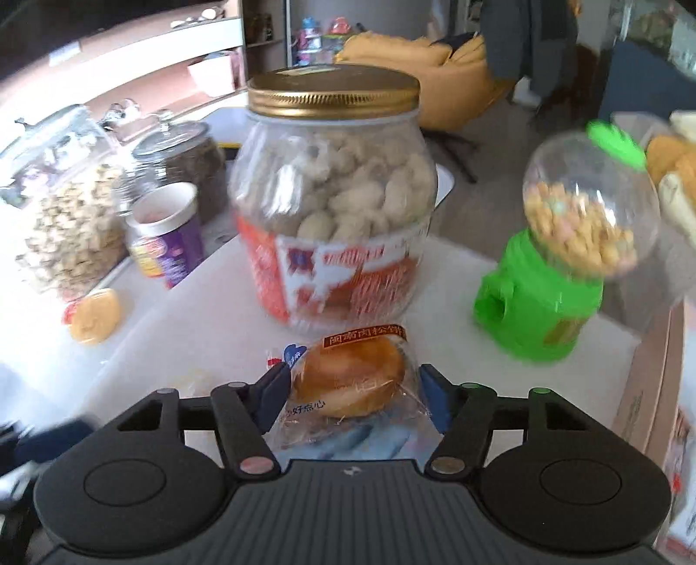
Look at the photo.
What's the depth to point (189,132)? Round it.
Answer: About 15in.
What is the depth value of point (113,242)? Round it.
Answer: About 14in.
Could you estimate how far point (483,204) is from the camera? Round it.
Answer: About 50in.
